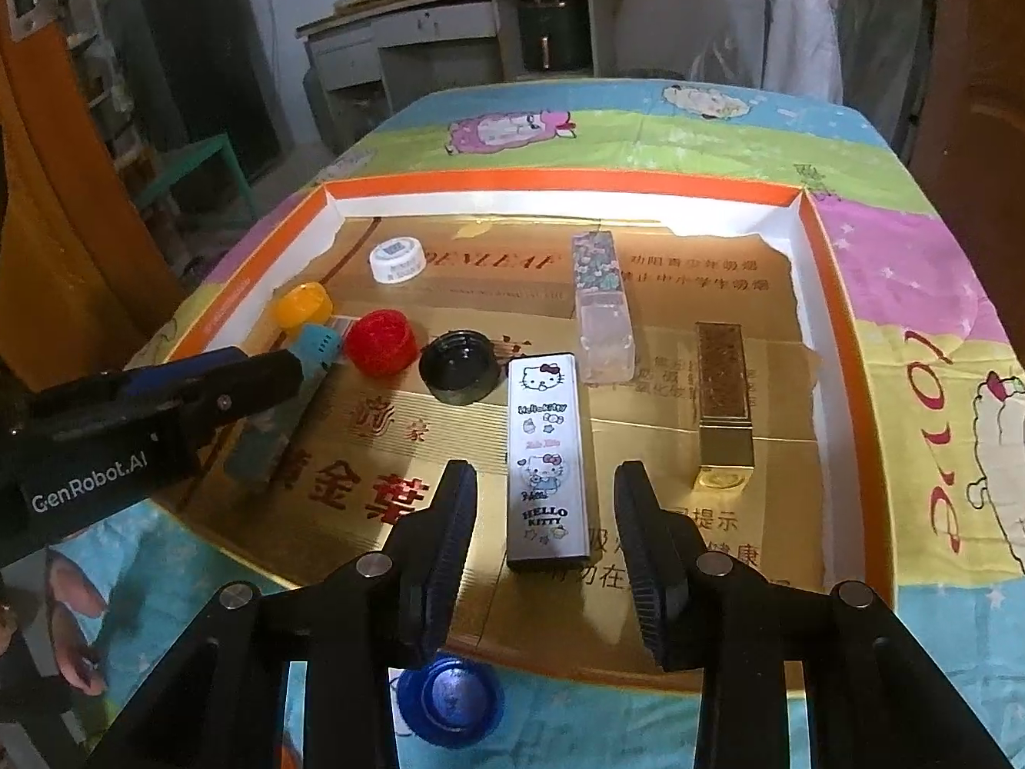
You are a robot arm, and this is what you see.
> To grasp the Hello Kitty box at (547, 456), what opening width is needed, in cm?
~2.5 cm
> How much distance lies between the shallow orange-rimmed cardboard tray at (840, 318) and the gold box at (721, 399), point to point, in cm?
~6.4 cm
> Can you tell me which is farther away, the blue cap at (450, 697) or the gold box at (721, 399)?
the gold box
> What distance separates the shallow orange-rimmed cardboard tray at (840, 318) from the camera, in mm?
~160 mm
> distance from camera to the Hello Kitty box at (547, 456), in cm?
~15.0 cm
